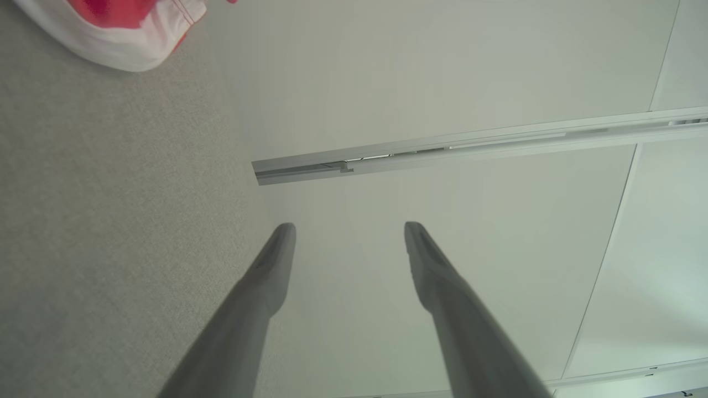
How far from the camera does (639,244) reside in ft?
2.677

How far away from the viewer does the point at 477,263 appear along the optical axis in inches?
32.61

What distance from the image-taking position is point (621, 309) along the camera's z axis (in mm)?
943

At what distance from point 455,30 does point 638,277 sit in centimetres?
102.0

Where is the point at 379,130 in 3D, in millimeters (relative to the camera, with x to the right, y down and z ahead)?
(56, -191, 644)

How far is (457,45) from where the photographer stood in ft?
1.842

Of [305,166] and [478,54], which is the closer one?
[478,54]

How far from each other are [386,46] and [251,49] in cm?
27.9

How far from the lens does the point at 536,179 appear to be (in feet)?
2.329

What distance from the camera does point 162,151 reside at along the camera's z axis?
195 mm

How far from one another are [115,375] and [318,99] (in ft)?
1.896

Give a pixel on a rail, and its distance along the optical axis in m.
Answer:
(470, 146), 0.678 m

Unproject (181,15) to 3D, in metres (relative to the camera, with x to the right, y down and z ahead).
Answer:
(-0.113, -0.126, 0.168)

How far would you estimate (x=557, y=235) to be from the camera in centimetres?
78.6

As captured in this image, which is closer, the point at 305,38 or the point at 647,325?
the point at 305,38

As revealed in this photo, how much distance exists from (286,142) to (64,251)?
55.9 cm

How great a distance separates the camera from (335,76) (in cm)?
58.3

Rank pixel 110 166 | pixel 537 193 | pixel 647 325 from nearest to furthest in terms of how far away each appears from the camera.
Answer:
pixel 110 166 < pixel 537 193 < pixel 647 325
